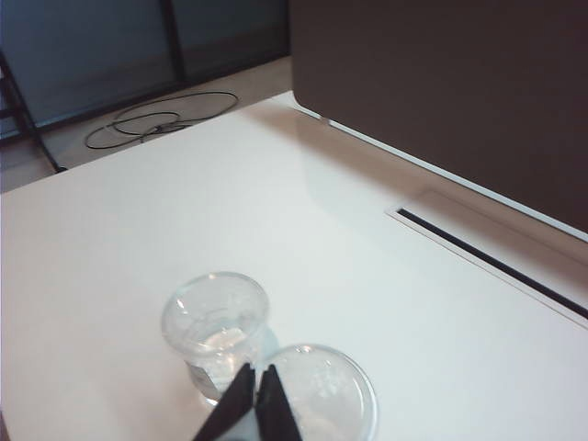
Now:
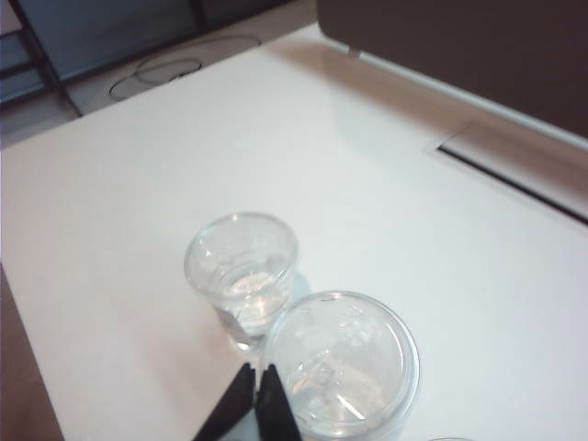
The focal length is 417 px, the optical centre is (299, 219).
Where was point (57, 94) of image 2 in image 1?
[31, 141]
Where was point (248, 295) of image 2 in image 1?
[220, 351]
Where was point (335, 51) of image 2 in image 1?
[309, 117]
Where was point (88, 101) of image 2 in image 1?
[63, 149]
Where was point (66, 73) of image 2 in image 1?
[43, 121]
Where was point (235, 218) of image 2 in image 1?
[212, 277]
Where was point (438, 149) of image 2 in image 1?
[398, 212]
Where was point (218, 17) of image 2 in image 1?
[197, 75]
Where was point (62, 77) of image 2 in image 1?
[38, 125]
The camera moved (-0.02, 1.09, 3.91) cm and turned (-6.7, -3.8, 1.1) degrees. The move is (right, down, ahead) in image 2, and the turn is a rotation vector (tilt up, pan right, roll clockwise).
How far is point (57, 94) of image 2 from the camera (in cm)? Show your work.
Same point in image 1: (31, 141)
Lens distortion: small
Corrected for the turn = (31, 141) rotated by (6.7, 3.8, -1.1) degrees = (60, 98)
Disparity in y = 98 - 94 = 4 px, too small to triangulate
Depth ≈ 252.7 cm
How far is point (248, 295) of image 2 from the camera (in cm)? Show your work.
Same point in image 1: (220, 351)
Lens distortion: small
Corrected for the turn = (220, 351) rotated by (6.7, 3.8, -1.1) degrees = (252, 299)
Disparity in x = 252 - 248 = 4 px, too small to triangulate
Depth ≈ 32.2 cm
